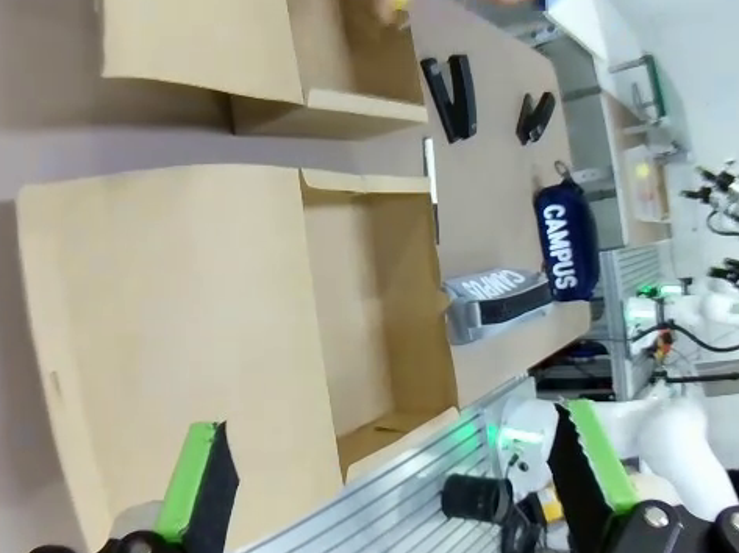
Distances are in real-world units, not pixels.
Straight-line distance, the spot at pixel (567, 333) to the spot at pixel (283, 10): 840 mm.
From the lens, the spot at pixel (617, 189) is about 1881 mm away.
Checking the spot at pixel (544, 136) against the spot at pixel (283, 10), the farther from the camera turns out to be the spot at pixel (544, 136).
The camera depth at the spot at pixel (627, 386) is 1921 mm.
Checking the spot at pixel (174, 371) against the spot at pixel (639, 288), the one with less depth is the spot at pixel (174, 371).
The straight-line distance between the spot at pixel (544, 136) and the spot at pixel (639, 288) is 1321 mm.
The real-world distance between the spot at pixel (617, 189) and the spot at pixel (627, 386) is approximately 720 mm.
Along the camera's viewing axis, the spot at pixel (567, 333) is 1043 mm out.
